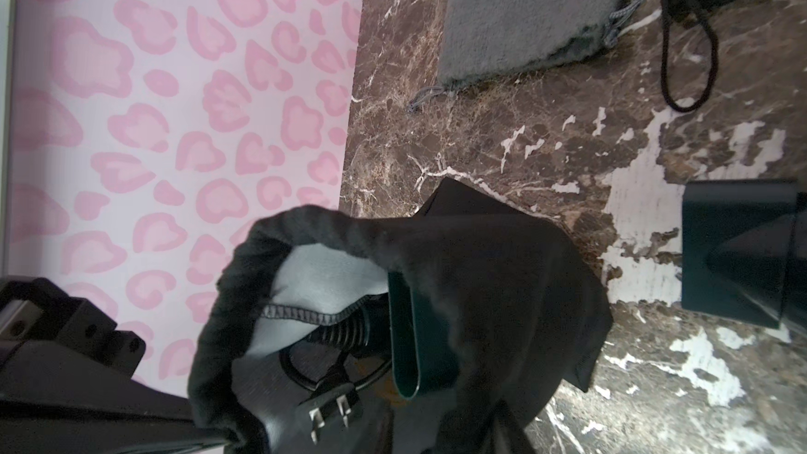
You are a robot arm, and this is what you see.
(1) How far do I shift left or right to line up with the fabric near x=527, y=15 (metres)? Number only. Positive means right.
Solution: +0.076
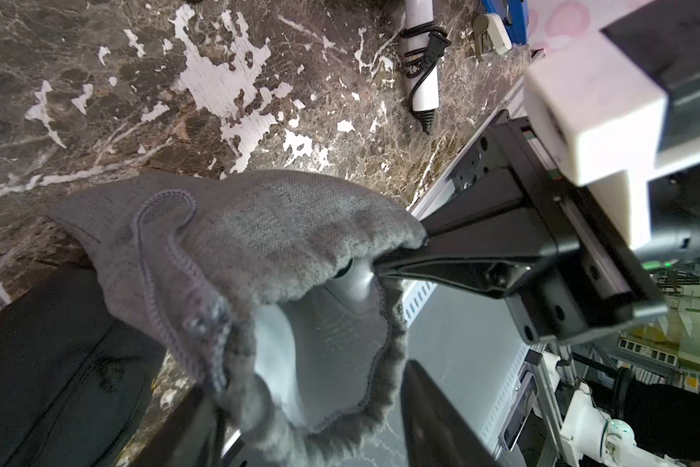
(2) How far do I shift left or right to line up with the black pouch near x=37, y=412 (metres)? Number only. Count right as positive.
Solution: -0.140
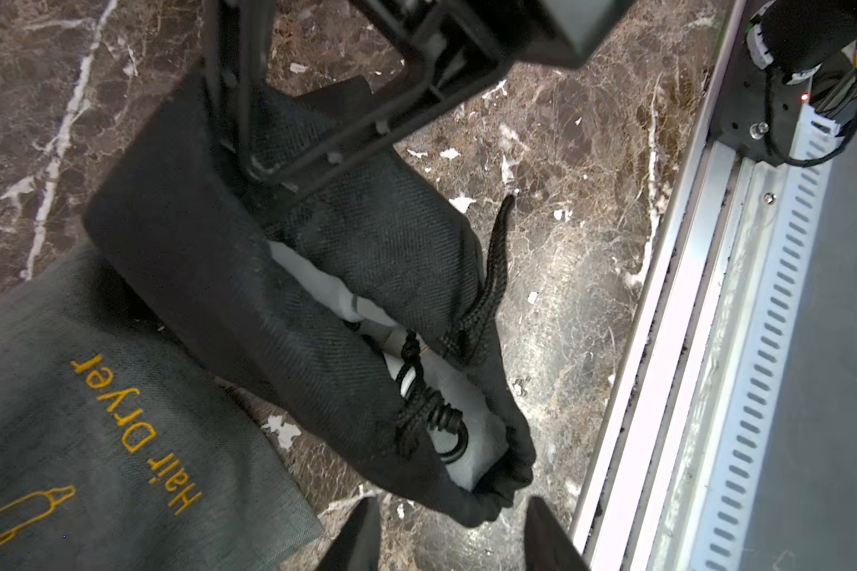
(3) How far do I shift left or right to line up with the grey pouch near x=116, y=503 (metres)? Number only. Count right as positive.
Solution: -0.153
